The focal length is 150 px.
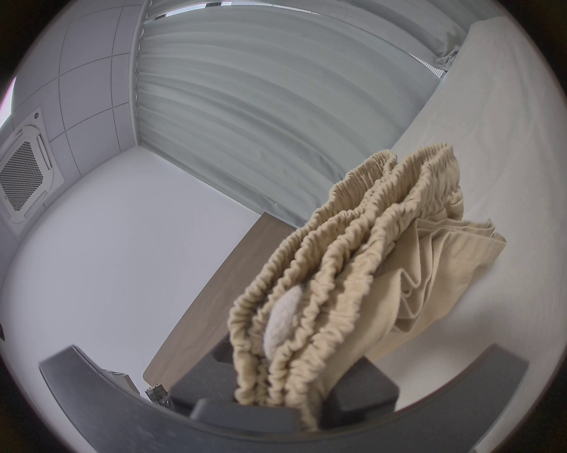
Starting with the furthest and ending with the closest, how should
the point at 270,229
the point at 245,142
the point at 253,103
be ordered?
1. the point at 270,229
2. the point at 245,142
3. the point at 253,103

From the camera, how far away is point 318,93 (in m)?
0.655

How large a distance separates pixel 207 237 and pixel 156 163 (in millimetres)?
1218

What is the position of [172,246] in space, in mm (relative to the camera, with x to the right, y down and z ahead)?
(-814, 140, 975)

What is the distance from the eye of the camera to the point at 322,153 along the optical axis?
90.7 centimetres

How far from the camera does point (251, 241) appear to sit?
1.159m

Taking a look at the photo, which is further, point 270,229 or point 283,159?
point 270,229

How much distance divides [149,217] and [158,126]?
1.011 meters

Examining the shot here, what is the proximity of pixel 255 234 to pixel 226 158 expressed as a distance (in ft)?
2.239

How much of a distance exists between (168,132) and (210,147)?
1.956 feet

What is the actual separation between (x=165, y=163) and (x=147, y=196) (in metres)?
0.554

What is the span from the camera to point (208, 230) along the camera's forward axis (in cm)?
115.7

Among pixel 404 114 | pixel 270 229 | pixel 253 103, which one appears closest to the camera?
pixel 404 114

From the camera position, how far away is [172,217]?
43.47 inches

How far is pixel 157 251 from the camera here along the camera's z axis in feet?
2.980

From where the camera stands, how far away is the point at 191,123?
103.5 centimetres

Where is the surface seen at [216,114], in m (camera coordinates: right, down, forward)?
(-0.489, -0.829, 0.915)

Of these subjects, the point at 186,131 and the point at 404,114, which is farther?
the point at 186,131

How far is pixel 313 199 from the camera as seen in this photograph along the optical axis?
1129mm

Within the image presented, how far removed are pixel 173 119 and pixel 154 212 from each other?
2.916ft

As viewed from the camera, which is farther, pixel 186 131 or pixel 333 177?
pixel 186 131

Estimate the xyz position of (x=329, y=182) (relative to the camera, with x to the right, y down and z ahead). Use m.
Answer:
(0.306, -0.299, 0.971)

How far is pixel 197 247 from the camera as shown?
41.12 inches
